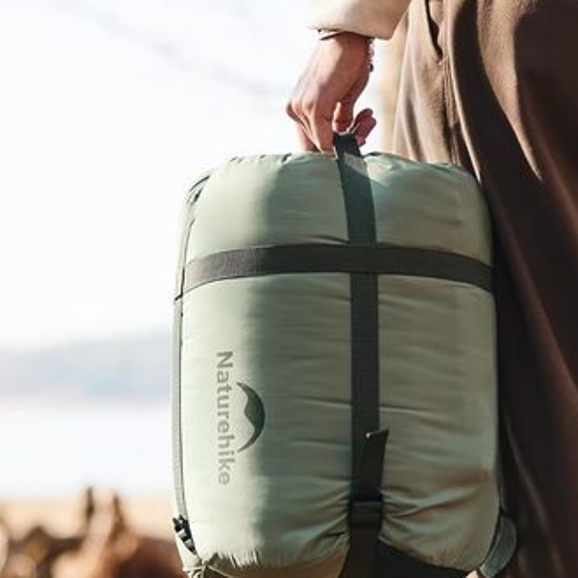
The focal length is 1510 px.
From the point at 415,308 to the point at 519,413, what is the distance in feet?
0.86

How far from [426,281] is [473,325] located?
4.2 inches

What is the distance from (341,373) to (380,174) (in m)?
0.30

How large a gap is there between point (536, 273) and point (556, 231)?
0.22 ft

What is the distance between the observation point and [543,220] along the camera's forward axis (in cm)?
228

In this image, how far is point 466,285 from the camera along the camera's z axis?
222 cm

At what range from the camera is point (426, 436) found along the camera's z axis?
2156 mm

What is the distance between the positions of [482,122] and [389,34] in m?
0.20

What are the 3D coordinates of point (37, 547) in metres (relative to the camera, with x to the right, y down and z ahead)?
(-1.66, 1.70, 9.87)

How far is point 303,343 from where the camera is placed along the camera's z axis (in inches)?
83.8

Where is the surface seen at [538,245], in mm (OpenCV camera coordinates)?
(373, -65, 2278)

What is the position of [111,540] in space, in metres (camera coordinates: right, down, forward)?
(-1.15, 1.63, 9.75)

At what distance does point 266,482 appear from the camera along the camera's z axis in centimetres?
212

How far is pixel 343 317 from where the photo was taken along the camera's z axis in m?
2.14

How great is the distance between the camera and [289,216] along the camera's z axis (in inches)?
85.1

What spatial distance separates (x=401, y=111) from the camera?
8.29 feet

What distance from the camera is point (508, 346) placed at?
231 centimetres

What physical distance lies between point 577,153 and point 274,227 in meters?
0.49
